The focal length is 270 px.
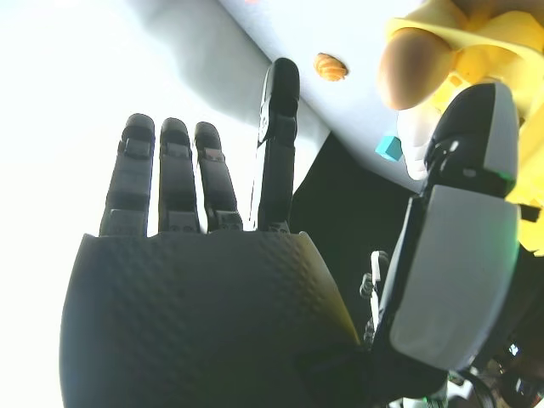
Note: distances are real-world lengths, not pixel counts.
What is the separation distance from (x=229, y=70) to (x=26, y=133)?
0.24 m

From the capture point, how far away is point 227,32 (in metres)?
0.33

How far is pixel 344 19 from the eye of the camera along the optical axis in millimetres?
218

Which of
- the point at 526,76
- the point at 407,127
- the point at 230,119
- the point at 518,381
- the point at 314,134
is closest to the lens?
the point at 526,76

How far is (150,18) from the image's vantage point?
0.27m

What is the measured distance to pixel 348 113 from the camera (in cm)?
43.6

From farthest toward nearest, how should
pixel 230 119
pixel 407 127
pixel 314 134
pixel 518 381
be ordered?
pixel 518 381
pixel 314 134
pixel 230 119
pixel 407 127

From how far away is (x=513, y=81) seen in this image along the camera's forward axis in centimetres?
14.7

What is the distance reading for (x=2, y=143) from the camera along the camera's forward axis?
23.7 centimetres

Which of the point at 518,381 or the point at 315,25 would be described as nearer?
the point at 315,25

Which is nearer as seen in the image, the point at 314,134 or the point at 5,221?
the point at 5,221

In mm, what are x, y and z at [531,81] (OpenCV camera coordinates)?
(140, -71, 138)

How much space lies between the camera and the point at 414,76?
0.487ft

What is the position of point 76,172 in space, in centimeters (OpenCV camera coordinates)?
(-21.8, -4.3, 28.8)

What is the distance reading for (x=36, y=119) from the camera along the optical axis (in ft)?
0.81

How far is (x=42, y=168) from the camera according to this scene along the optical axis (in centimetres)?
26.6

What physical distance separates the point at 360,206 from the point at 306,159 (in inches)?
9.15

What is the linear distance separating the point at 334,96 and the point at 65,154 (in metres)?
0.35

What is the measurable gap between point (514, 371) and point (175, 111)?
1664mm

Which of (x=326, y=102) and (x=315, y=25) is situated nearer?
(x=315, y=25)

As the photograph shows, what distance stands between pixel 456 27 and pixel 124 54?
11.57 inches

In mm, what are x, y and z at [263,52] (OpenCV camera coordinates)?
(-17, -232, 386)

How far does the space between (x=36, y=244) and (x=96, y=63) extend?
0.20 meters
